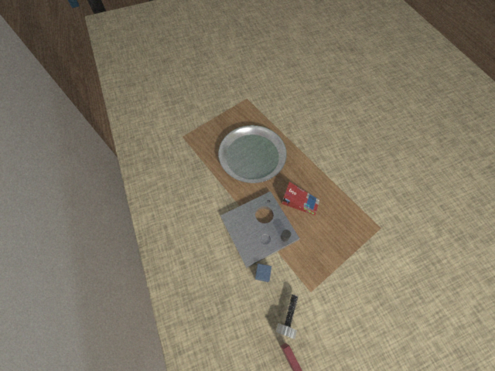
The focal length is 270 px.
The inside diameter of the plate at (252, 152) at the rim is 172 millimeters.
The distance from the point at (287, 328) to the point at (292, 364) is 57 millimeters.
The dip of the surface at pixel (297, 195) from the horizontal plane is 26°.
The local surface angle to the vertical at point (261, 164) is 90°.
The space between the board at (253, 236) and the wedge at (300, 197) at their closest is 11 millimeters.
